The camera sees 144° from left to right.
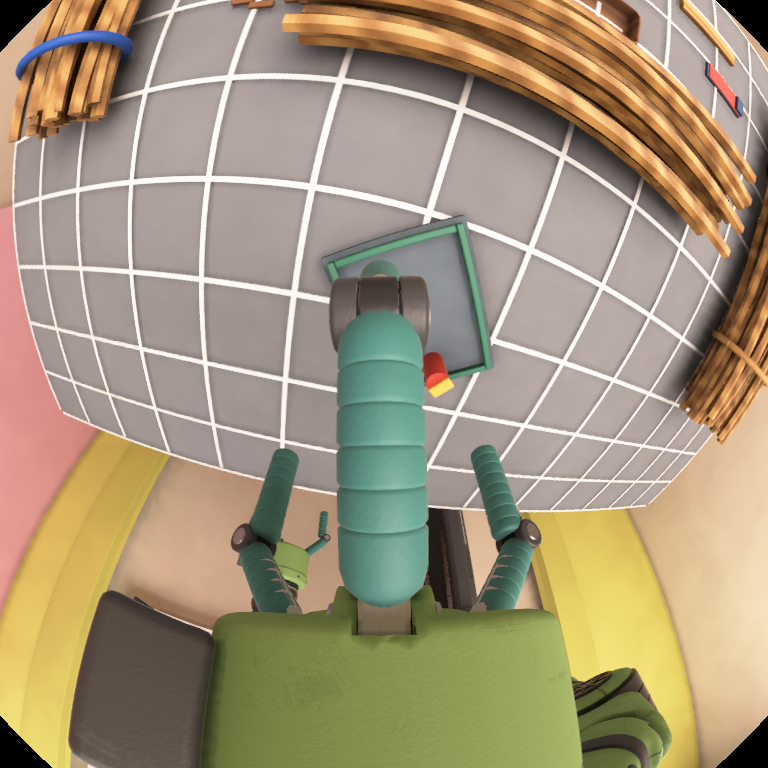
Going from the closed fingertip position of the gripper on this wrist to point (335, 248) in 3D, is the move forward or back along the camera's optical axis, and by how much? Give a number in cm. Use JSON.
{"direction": "forward", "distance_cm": 11.4}

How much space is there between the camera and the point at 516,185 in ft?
0.687

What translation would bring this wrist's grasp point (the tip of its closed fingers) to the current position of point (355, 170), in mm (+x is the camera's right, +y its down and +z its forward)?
(-23, -186, 75)

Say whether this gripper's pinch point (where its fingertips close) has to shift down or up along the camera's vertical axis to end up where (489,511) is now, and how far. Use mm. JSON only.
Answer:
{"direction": "down", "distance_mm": 43}

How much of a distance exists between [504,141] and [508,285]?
13.7cm

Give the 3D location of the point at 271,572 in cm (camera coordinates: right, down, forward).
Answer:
(-4.0, 6.7, 8.9)

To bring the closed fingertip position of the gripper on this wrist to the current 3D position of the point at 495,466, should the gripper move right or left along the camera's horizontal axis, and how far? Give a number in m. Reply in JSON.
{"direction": "right", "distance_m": 0.052}

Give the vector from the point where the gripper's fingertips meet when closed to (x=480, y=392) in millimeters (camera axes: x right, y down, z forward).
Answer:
(111, -2, 206)

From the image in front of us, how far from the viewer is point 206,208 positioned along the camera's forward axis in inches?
8.38

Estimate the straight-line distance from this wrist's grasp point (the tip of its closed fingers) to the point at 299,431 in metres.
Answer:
0.268

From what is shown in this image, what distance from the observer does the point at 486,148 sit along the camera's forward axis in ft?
0.630

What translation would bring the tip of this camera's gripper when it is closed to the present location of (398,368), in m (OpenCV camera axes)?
(0.002, -0.014, -0.090)

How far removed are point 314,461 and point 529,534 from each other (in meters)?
0.344

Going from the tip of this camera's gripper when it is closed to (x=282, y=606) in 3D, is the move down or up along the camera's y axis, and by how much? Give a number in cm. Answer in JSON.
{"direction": "down", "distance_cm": 5.8}

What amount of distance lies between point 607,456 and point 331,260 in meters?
0.523

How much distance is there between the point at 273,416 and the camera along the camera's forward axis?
1.176 ft

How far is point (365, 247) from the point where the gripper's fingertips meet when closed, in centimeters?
16.7

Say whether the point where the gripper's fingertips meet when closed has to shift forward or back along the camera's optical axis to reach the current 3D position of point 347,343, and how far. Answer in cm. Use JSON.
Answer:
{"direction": "back", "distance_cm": 8.7}

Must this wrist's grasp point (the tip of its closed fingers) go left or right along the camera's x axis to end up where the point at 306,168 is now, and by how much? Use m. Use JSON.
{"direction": "left", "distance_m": 0.064}

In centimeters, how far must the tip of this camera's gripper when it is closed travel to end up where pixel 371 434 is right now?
9.2
